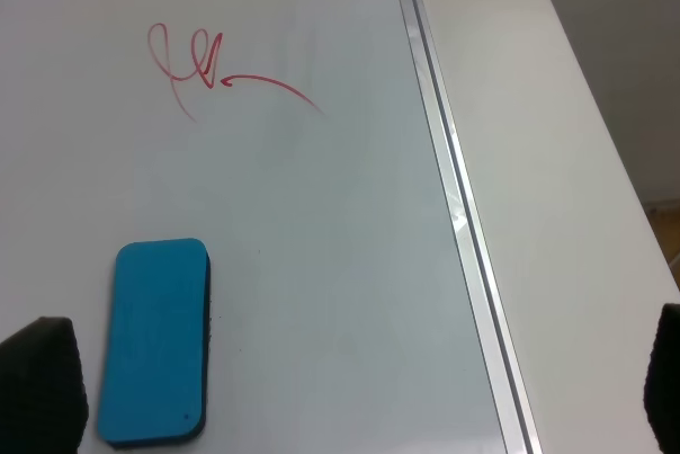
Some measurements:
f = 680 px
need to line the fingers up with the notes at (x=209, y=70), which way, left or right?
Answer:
left
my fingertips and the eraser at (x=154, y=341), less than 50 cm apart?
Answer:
yes
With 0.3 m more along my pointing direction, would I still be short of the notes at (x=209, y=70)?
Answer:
yes
